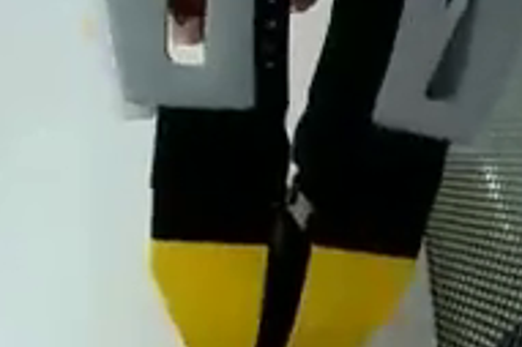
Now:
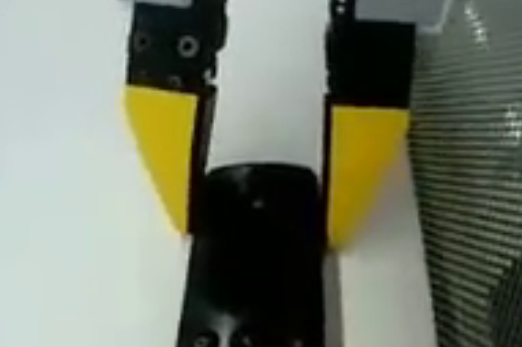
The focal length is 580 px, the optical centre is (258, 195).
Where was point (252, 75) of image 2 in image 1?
hidden
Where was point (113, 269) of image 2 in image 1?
[126, 272]
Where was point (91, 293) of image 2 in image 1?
[103, 294]
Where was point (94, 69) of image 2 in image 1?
[110, 78]
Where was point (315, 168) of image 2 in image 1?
moved
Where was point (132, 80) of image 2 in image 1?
moved
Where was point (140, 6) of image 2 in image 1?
moved
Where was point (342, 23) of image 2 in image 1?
moved
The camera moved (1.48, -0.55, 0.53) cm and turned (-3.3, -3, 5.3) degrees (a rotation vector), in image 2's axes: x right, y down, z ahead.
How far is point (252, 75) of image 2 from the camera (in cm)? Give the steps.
Same point in image 1: hidden, so can't triangulate
Estimated depth ~ 24.9 cm
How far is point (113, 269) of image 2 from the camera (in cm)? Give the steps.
Same point in image 1: (126, 272)
Lens distortion: small
With the camera's turn undone = (126, 272) rotated by (3.3, 3, -5.3) degrees = (164, 248)
Disparity in x = 164 - 113 = 51 px
Pixels from centre = 164 - 258 = -94 px
Depth = (focal length * move right - pixels from centre * move ahead) / disparity = (580 * 1.48 - (-94) * 0.53) / 51 = (858.4 - (-49.82)) / 51 = 908.22 / 51 = 17.8 cm
